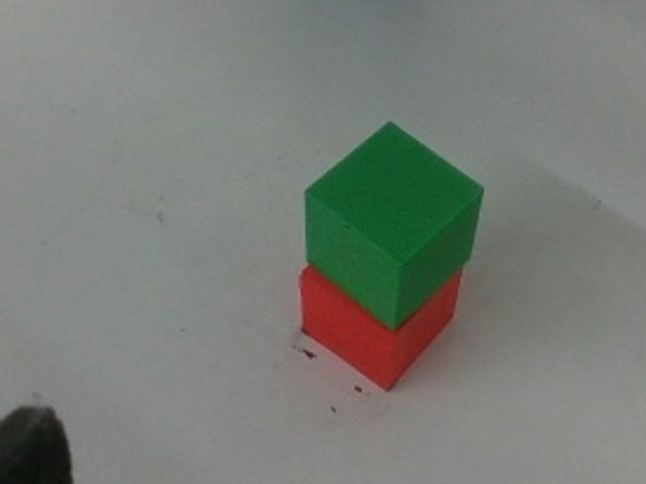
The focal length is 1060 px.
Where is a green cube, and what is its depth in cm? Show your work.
Location: (393, 205)
Edges: (338, 284), (440, 161)
Apparent size = √((440 − 338)² + (284 − 161)²) = 160 px
True size ≈ 6.4 cm
Distance from the camera = focal length × true size ÷ apparent size = 1060 × 6.4 ÷ 160 = 42.4 cm
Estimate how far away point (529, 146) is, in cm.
56.0
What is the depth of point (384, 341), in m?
0.436
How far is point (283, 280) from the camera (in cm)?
49.9
